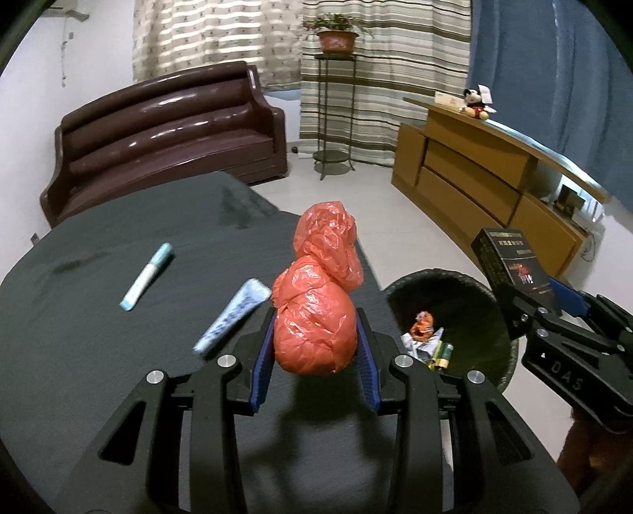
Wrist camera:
**Question:** Is it the case that the spot at x=291, y=411 is closer to the camera than the wooden counter at x=483, y=178? Write 1 for yes and 0 for no.
**Answer:** 1

**Question:** Tell me the distance from the camera to the spot at x=377, y=51. Roughly is fine.
**Answer:** 135 cm

**Question:** Not the pixel distance, the real one: how far is the spot at x=283, y=434 from the spot at x=438, y=347? Roughly is fine.
**Answer:** 35 cm

**Question:** what depth is the brown leather sofa at x=166, y=135 at
Roughly is fine.
**Answer:** 143 cm

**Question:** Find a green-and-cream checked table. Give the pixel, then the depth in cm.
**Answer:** Not found

